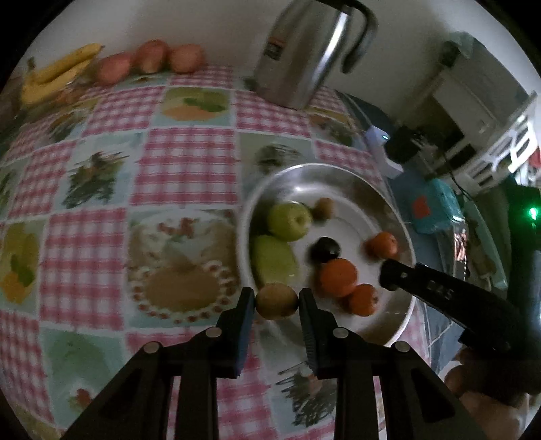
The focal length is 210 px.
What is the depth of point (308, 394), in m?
0.161
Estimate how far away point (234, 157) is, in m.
0.240
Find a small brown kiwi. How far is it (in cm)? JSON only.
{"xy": [277, 301], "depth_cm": 11.2}
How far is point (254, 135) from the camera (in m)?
0.264
